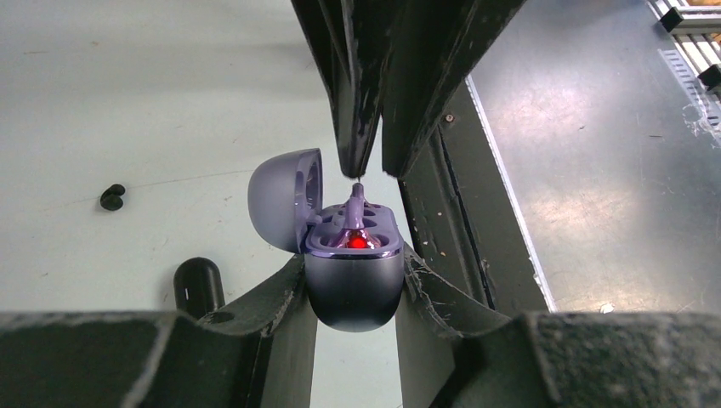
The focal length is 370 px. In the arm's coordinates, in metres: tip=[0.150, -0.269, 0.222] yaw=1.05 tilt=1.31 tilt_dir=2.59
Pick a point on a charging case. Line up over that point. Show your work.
Charging case: pixel (354, 276)
Where the gripper would land: (359, 251)
Offset right in the image ≈ -0.007 m
Offset up in the image ≈ -0.024 m
Image right, in the arm's axes = (cos(yaw), sin(yaw)) = (cos(1.05), sin(1.05)) = (0.498, 0.867)
Image up, in the arm's axes = (-sin(yaw), cos(yaw)) = (-0.867, 0.498)
Move = offset right * image right + offset up * image up = -0.007 * (0.498, 0.867) + (-0.024) * (-0.867, 0.498) = (0.017, -0.018) m
New position = tip + move = (0.150, -0.269) + (0.017, -0.018) = (0.167, -0.287) m
Distance to move = sqrt(0.017^2 + (-0.018)^2) = 0.025 m
Already lined up (within 0.02 m)? 0.025 >= 0.02, so no
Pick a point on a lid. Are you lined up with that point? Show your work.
Lid: pixel (286, 178)
Where the gripper would land: (359, 251)
Offset right in the image ≈ -0.026 m
Offset up in the image ≈ 0.000 m
Image right, in the arm's axes = (cos(yaw), sin(yaw)) = (cos(1.05), sin(1.05)) = (0.498, 0.867)
Image up, in the arm's axes = (-sin(yaw), cos(yaw)) = (-0.867, 0.498)
Move = offset right * image right + offset up * image up = -0.026 * (0.498, 0.867) + 0.000 * (-0.867, 0.498) = (-0.013, -0.023) m
New position = tip + move = (0.150, -0.269) + (-0.013, -0.023) = (0.137, -0.292) m
Distance to move = sqrt((-0.013)^2 + (-0.023)^2) = 0.026 m
Lined up (within 0.02 m)? 0.026 >= 0.02, so no
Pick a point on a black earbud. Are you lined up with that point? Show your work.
Black earbud: pixel (111, 201)
Where the gripper would land: (359, 251)
Offset right in the image ≈ -0.221 m
Offset up in the image ≈ 0.106 m
Image right, in the arm's axes = (cos(yaw), sin(yaw)) = (cos(1.05), sin(1.05)) = (0.498, 0.867)
Image up, in the arm's axes = (-sin(yaw), cos(yaw)) = (-0.867, 0.498)
Move = offset right * image right + offset up * image up = -0.221 * (0.498, 0.867) + 0.106 * (-0.867, 0.498) = (-0.202, -0.139) m
New position = tip + move = (0.150, -0.269) + (-0.202, -0.139) = (-0.052, -0.408) m
Distance to move = sqrt((-0.202)^2 + (-0.139)^2) = 0.245 m
Lined up (within 0.02 m)? 0.245 >= 0.02, so no
